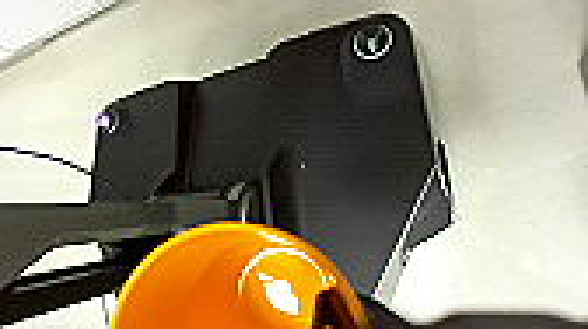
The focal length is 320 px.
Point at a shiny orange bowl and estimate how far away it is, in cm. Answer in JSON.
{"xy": [229, 285], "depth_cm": 16.9}
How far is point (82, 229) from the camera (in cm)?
23.9
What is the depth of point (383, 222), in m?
0.40
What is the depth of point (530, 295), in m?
0.59
